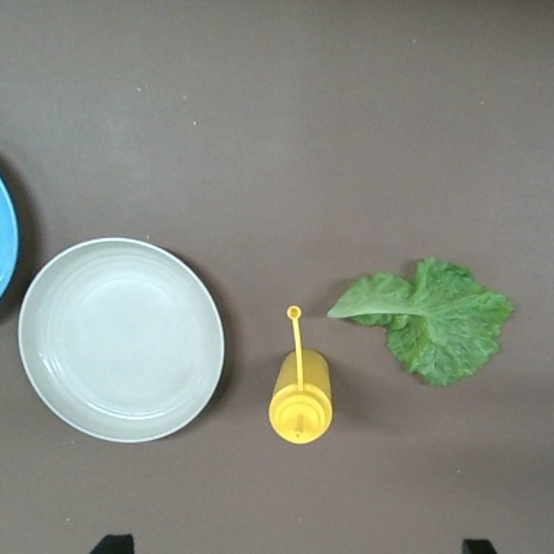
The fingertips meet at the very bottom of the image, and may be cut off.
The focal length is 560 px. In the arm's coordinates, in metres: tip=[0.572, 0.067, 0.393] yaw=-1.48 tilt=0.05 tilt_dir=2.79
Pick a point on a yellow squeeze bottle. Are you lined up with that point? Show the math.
Yellow squeeze bottle: at (302, 404)
Going straight down, the gripper lands at: (332, 346)
Error right in the picture ≈ -0.020 m
Error up in the picture ≈ -0.019 m
Picture right, in the arm's axes = (cos(yaw), sin(yaw)) = (cos(-1.48), sin(-1.48)) = (0.091, -0.996)
Picture up, in the arm's axes = (-sin(yaw), cos(yaw)) = (0.996, 0.091)
Move = error right * picture right + error up * picture up = -0.020 * (0.091, -0.996) + (-0.019) * (0.996, 0.091) = (-0.021, 0.018) m
Goal = tip + move = (0.572, 0.067) + (-0.021, 0.018) = (0.551, 0.085) m
Length of the move = sqrt((-0.021)^2 + 0.018^2) = 0.028 m
Lined up (within 0.02 m)? 0.028 >= 0.02, so no
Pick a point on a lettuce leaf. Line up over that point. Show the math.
Lettuce leaf: at (440, 318)
Going straight down, the gripper lands at: (332, 346)
Error right in the picture ≈ 0.103 m
Error up in the picture ≈ 0.029 m
Picture right, in the arm's axes = (cos(yaw), sin(yaw)) = (cos(-1.48), sin(-1.48)) = (0.091, -0.996)
Picture up, in the arm's axes = (-sin(yaw), cos(yaw)) = (0.996, 0.091)
Move = error right * picture right + error up * picture up = 0.103 * (0.091, -0.996) + 0.029 * (0.996, 0.091) = (0.038, -0.100) m
Goal = tip + move = (0.572, 0.067) + (0.038, -0.100) = (0.610, -0.033) m
Length of the move = sqrt(0.038^2 + (-0.100)^2) = 0.107 m
Lined up before the move (within 0.02 m)? 0.107 >= 0.02, so no
